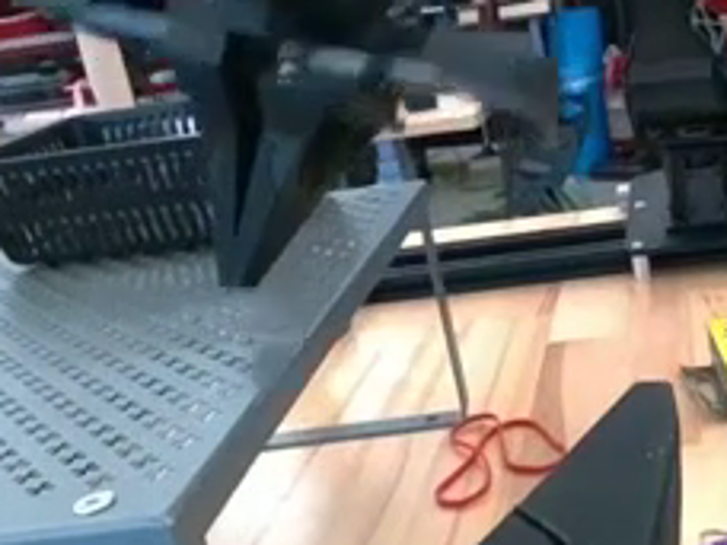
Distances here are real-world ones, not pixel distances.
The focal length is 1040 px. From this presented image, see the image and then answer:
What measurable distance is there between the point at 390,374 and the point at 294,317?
0.297 meters

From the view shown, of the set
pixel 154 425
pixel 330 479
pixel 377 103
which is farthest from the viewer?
pixel 330 479

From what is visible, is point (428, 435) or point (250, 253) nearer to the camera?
point (250, 253)

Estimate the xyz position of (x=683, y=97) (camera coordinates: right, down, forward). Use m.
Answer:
(0.217, -0.120, 0.677)

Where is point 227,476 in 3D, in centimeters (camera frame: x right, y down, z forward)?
(-3.3, 5.3, 28.7)

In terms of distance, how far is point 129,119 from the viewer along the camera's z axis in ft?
1.935

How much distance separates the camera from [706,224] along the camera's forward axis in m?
0.736

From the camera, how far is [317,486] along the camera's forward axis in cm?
55.6

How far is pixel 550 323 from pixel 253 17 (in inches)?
15.69

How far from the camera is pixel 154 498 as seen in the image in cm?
26.9

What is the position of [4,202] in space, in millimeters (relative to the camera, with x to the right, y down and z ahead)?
(-151, -31, 500)

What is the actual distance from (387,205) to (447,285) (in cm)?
29.8

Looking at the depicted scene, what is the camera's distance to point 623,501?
0.245 feet

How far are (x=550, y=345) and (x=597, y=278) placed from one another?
0.384 ft

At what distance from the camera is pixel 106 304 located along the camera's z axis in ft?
1.453

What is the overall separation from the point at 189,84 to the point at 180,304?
3.77 inches

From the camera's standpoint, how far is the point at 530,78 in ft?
1.043

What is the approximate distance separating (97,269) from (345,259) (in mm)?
120

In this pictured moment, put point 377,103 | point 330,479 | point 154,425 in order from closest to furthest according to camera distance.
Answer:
1. point 154,425
2. point 377,103
3. point 330,479

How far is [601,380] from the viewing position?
1.922 feet

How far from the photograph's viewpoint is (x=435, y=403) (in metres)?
0.612
